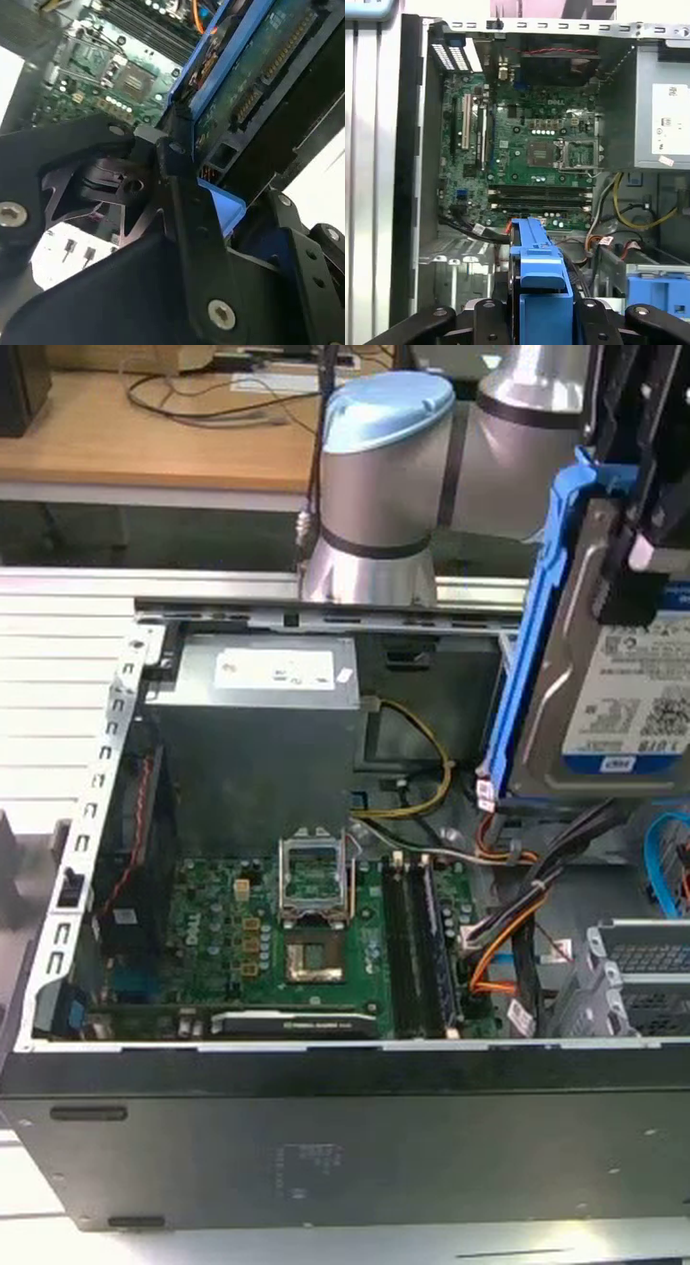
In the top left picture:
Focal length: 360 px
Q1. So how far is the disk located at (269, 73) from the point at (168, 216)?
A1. about 54 millimetres

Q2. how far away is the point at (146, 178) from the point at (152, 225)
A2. about 21 millimetres

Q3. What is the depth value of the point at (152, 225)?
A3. about 94 millimetres

